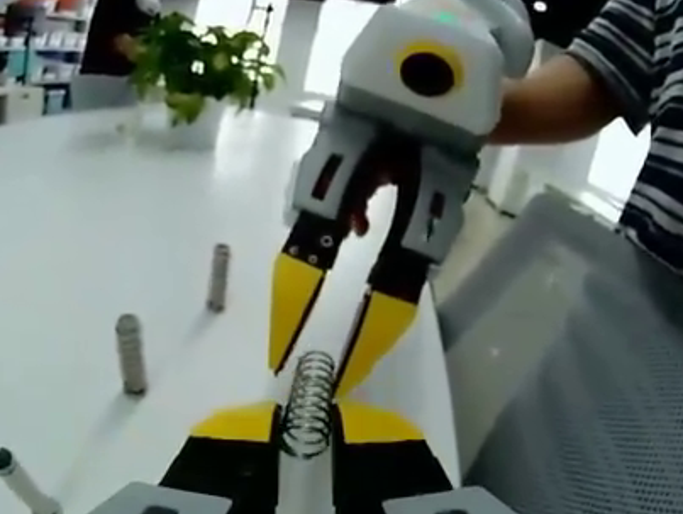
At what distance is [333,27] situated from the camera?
3.98 metres

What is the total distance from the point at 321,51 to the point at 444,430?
4794 mm

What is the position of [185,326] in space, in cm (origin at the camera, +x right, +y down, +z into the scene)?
(-11.8, 5.5, 25.3)

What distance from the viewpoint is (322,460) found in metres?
0.18

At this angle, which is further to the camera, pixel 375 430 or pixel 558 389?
pixel 558 389

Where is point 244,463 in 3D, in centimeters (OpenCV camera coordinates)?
(-2.1, 4.9, 7.1)

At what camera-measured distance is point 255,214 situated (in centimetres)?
49.0

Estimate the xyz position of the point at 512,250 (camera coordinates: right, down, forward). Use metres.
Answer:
(0.173, -0.005, 0.333)

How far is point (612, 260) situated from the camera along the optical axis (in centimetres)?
23.1

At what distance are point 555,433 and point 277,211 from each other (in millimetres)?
449

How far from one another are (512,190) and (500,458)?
181.51 inches

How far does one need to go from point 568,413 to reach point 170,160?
740 mm

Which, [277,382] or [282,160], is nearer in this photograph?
[277,382]

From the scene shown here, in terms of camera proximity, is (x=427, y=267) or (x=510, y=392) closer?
(x=427, y=267)

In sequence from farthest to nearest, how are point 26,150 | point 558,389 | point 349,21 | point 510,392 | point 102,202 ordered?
point 349,21, point 26,150, point 102,202, point 510,392, point 558,389

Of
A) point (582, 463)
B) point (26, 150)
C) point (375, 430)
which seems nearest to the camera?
point (375, 430)

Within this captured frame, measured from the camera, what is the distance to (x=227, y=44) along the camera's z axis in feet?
2.19

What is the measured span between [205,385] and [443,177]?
0.618 feet

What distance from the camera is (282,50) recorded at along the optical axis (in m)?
4.06

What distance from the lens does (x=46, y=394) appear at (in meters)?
0.15

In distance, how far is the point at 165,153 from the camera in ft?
2.24

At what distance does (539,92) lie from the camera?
262mm

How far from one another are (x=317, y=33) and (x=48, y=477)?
4.93m
